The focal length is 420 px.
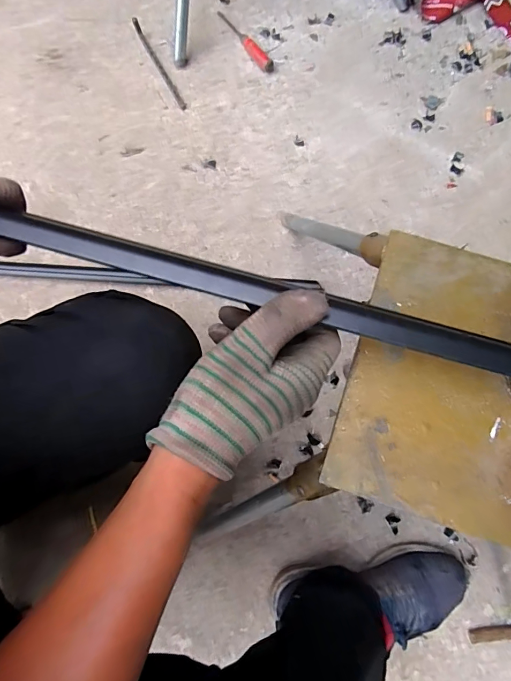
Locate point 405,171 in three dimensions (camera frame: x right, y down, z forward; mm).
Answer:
(296, -334, 781)

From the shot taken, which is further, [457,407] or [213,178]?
[213,178]

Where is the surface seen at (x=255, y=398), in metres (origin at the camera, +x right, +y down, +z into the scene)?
(0.001, 0.033, 0.247)

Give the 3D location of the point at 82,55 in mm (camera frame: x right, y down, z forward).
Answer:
(-372, -619, 894)

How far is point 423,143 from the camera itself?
0.790 m

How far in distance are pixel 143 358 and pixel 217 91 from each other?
29.36 inches

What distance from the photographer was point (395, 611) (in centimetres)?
56.0

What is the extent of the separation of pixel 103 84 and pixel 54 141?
0.159 meters

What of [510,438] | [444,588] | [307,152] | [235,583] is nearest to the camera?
[510,438]

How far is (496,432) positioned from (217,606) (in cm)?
55.0

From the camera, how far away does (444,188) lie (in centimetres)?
76.9

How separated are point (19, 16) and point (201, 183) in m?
0.594

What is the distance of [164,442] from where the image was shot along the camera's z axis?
0.245m

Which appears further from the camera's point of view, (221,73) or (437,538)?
(221,73)

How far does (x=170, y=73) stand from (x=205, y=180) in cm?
27.1

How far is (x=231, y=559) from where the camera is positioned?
26.69 inches

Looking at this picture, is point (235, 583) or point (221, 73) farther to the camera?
point (221, 73)

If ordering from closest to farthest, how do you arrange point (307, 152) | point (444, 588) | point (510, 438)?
point (510, 438)
point (444, 588)
point (307, 152)

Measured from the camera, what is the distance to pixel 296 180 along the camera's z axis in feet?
2.606

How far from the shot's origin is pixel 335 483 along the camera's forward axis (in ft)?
1.039

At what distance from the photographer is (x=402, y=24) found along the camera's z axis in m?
0.842

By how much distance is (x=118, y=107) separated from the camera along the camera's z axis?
86.1cm

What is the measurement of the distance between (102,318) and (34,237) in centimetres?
7.3
